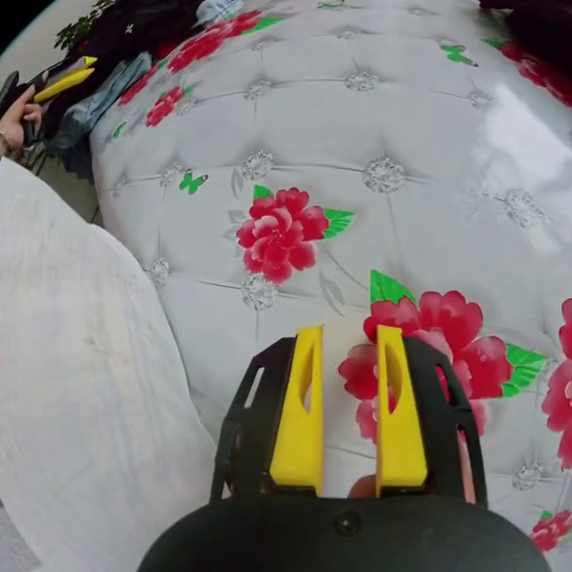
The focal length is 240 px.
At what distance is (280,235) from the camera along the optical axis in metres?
0.254

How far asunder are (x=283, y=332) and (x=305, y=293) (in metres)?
0.044

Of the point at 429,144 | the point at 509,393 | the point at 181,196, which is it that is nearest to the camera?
the point at 509,393

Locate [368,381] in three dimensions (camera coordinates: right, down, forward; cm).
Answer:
(7.5, 8.7, 20.3)

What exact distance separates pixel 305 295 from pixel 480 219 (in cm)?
18.7

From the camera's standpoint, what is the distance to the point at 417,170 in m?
0.209

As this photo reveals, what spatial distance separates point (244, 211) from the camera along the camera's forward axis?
0.275 meters

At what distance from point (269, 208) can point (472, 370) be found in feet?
0.857

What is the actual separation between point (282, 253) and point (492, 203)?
0.716 ft

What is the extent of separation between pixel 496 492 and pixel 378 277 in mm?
274

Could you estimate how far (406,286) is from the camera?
7.93 inches

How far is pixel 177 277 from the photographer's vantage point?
0.983ft

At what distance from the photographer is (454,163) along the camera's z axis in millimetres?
196

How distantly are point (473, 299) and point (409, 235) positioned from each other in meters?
0.083

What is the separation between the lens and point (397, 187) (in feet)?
0.706

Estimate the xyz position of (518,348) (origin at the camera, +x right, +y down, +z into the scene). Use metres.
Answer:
(0.214, 0.048, 0.151)

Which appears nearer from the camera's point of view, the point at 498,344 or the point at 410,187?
the point at 498,344

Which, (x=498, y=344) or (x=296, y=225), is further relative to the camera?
(x=296, y=225)

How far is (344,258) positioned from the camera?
22.6 cm

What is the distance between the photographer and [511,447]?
5.29 inches

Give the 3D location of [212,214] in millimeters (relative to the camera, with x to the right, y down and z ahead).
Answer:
(-90, -87, 291)

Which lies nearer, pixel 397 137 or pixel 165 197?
pixel 397 137

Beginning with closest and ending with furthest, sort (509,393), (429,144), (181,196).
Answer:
1. (509,393)
2. (429,144)
3. (181,196)
